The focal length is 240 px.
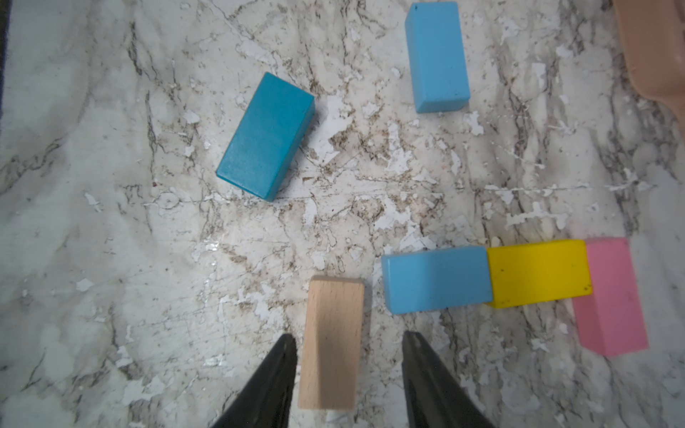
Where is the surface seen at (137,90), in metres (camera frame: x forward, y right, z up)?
(0.138, -0.120, 0.066)

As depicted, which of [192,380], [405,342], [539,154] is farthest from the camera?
[539,154]

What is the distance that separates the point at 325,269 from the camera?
5.53 inches

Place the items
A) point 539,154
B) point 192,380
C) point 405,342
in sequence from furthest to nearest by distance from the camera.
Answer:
1. point 539,154
2. point 192,380
3. point 405,342

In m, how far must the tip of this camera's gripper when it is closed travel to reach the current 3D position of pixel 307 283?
0.05

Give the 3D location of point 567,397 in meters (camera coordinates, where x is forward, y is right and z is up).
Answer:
(0.147, 0.138, -0.106)

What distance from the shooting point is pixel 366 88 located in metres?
0.15

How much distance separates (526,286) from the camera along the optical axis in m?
0.14

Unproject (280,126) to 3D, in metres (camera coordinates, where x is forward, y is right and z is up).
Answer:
(0.129, -0.034, 0.043)

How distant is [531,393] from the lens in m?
0.15

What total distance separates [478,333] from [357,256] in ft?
0.28

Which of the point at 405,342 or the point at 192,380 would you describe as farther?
the point at 192,380

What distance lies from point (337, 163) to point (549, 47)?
0.17 metres

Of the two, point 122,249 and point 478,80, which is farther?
point 478,80

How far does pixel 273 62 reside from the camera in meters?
0.15

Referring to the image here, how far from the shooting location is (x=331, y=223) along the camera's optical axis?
5.62 inches

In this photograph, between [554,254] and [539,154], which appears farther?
[539,154]

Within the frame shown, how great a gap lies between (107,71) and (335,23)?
136 mm

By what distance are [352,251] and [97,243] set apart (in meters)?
0.14

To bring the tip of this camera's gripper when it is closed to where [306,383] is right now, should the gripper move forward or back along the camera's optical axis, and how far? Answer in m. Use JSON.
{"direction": "forward", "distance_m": 0.026}

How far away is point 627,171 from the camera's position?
163 mm

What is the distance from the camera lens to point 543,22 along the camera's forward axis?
16.6 centimetres

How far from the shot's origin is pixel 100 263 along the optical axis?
0.426 ft

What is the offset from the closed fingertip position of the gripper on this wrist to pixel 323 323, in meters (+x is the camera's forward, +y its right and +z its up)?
(0.029, -0.011, -0.003)

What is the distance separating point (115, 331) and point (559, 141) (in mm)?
287

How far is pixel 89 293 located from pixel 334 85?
175 millimetres

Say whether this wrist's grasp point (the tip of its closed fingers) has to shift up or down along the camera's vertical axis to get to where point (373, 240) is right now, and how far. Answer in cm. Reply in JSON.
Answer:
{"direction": "up", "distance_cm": 3.5}
